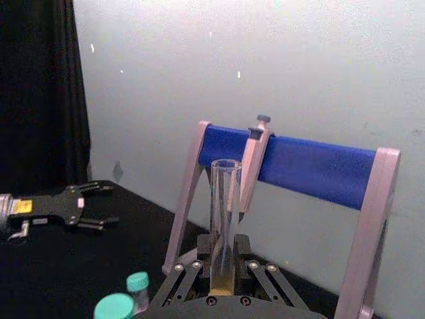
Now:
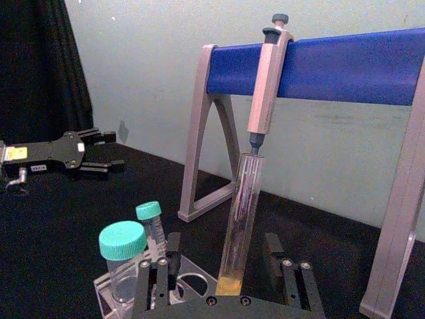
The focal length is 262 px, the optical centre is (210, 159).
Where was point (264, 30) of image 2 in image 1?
[250, 129]
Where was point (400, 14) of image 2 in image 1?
[360, 121]
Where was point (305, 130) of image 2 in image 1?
[283, 200]
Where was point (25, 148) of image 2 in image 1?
[30, 202]
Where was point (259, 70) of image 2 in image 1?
[243, 159]
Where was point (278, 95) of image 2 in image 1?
[259, 179]
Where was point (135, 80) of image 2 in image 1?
[135, 128]
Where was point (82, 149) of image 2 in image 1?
[82, 205]
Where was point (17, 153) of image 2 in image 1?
[23, 206]
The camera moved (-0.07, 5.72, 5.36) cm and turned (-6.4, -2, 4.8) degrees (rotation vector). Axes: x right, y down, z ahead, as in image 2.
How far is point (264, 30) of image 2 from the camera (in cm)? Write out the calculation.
Match in image 1: (250, 129)
Lens distortion: small
Without the rotation = (250, 129) rotated by (6.4, 2, -4.8) degrees = (256, 95)
Shift in y = 95 - 30 = 65 px
Pixels from centre = 95 - 159 = -64 px
Depth = (focal length * move down - pixels from centre * move ahead) / shift = (262 * 5.72 - (-64) * 5.36) / 65 = (1498.64 - (-343.04)) / 65 = 1841.68 / 65 = 28.3 cm
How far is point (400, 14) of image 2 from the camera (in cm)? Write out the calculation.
Match in image 1: (360, 121)
Lens distortion: small
Without the rotation = (360, 121) rotated by (6.4, 2, -4.8) degrees = (371, 76)
Shift in y = 76 - 14 = 62 px
Pixels from centre = 76 - 159 = -83 px
Depth = (focal length * move down - pixels from centre * move ahead) / shift = (262 * 5.72 - (-83) * 5.36) / 62 = (1498.64 - (-444.88)) / 62 = 1943.52 / 62 = 31.3 cm
